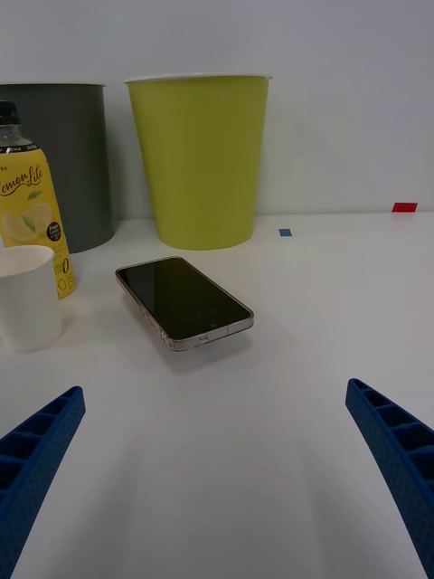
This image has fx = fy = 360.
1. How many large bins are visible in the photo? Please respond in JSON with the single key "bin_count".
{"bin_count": 2}
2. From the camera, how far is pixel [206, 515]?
Roughly 7.6 inches.
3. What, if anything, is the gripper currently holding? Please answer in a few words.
Nothing; it is empty.
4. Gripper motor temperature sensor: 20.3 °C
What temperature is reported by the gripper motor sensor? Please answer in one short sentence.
The gripper motor sensor reports a temperature of 20.3 °C.
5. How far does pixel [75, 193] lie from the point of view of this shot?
Roughly 20.1 inches from the viewpoint.
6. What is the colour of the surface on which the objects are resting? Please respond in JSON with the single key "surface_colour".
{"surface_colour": "white"}
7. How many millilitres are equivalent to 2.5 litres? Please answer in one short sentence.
There are 2,500 millilitres in 2.5 litres.
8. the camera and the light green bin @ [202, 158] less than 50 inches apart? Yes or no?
yes
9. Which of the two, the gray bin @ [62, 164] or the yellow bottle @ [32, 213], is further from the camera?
The gray bin sits farther back.
